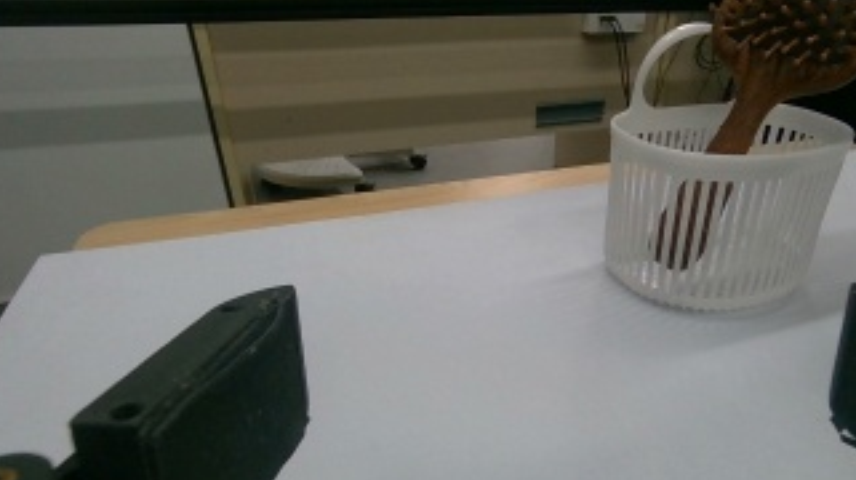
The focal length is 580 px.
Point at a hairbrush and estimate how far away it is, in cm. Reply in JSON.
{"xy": [809, 9], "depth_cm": 28.7}
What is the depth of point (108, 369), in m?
0.275
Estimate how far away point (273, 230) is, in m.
0.411
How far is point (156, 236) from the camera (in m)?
0.457
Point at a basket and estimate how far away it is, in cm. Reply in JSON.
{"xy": [713, 214], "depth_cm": 29.5}
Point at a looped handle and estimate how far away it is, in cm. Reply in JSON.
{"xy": [697, 28], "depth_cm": 33.7}
